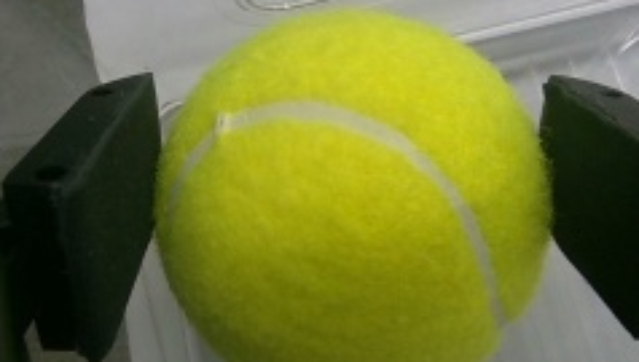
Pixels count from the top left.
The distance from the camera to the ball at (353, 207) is 7.4 centimeters.
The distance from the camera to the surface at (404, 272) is 7.6 centimeters.
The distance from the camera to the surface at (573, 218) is 9.8 centimeters.
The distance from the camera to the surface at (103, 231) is 8.0 centimeters.
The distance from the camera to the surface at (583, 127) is 9.4 centimeters.
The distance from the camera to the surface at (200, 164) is 8.0 centimeters.
